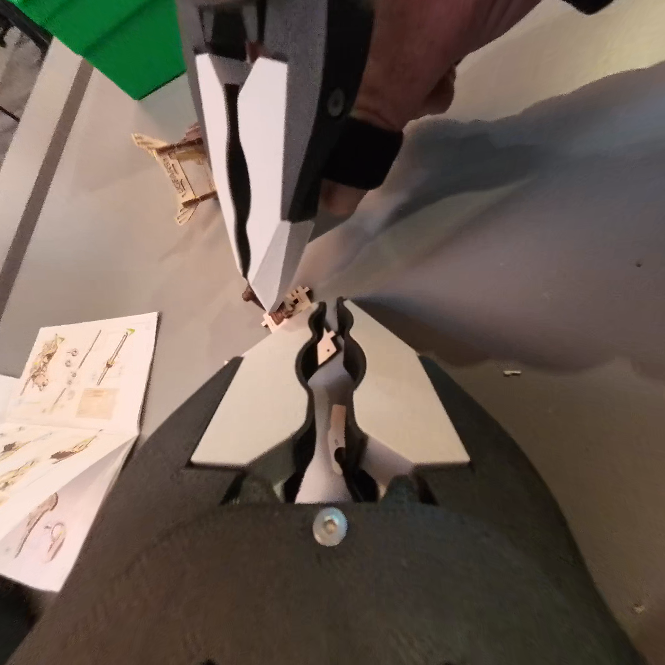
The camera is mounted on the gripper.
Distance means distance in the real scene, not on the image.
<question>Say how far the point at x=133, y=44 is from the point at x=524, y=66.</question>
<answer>32.9 cm.</answer>
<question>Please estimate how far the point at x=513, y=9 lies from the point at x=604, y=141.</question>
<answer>8.0 cm.</answer>
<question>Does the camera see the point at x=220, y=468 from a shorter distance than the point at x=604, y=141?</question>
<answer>Yes.</answer>
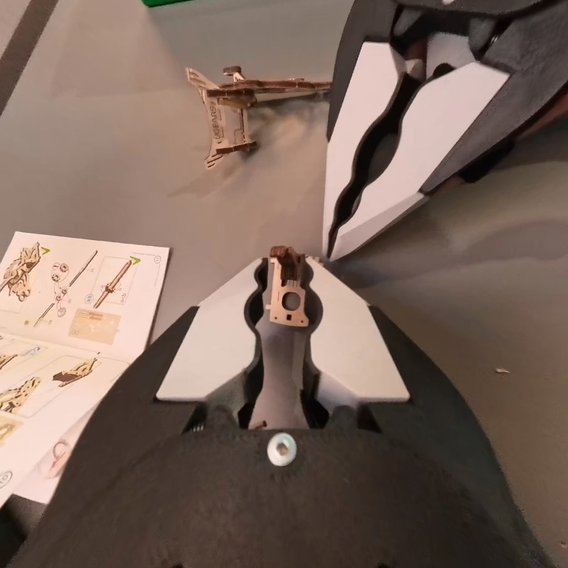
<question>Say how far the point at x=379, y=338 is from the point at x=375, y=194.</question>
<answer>7.2 cm.</answer>
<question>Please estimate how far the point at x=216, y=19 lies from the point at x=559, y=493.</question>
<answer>42.5 cm.</answer>
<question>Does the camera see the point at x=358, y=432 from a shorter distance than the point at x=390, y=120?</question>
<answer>Yes.</answer>
